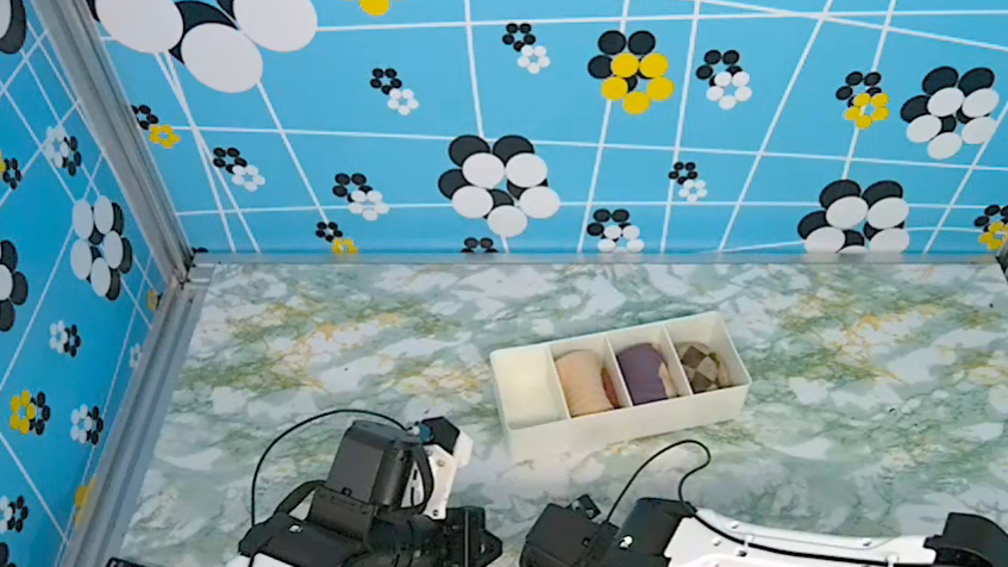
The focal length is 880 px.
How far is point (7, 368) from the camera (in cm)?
90.2
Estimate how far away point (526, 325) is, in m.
1.150
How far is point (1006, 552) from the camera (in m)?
0.494
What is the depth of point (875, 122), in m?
1.100
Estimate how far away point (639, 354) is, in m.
1.068
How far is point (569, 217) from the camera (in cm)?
121.0
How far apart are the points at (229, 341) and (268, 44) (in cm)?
37.8
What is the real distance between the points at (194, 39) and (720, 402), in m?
0.739
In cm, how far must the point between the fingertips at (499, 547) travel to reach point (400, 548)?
15.4
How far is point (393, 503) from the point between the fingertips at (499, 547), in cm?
18.5
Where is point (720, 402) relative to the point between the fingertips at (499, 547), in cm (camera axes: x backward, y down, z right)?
-19.2, -12.5, 25.1
